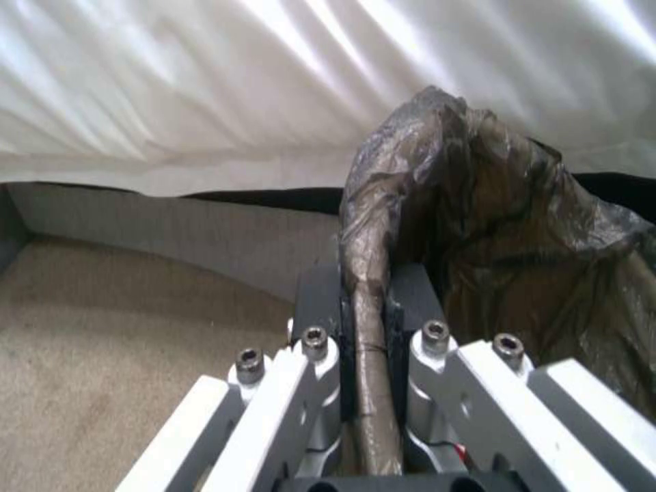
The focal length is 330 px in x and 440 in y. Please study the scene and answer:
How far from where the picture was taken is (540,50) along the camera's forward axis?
10.88 inches

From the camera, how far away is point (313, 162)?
1.121 ft

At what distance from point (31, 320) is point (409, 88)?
2.199 ft

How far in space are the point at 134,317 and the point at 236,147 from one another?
38.6 centimetres

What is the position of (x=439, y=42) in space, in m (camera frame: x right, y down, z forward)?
(0.096, -0.133, 0.284)

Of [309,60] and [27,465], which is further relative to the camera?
[27,465]

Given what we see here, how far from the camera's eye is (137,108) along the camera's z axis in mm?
328

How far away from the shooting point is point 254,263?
59.7 centimetres

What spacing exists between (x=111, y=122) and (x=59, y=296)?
40.0 centimetres

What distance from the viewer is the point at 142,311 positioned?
0.591 meters

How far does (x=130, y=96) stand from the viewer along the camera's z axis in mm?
323

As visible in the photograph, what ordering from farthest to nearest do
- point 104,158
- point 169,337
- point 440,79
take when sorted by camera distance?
point 169,337
point 104,158
point 440,79

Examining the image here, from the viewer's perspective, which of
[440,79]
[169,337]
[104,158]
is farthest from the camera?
[169,337]

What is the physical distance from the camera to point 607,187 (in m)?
0.351

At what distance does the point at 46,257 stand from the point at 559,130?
84.5 cm

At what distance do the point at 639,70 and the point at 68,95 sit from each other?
0.519m

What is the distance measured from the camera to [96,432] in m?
0.466

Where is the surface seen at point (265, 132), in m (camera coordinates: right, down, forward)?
(-0.061, -0.086, 0.329)

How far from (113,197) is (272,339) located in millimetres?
347

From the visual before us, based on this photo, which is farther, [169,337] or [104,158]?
[169,337]

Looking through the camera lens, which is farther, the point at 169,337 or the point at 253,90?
the point at 169,337

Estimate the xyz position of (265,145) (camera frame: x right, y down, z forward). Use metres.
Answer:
(-0.062, -0.078, 0.337)

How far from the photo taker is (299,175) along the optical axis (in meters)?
0.351
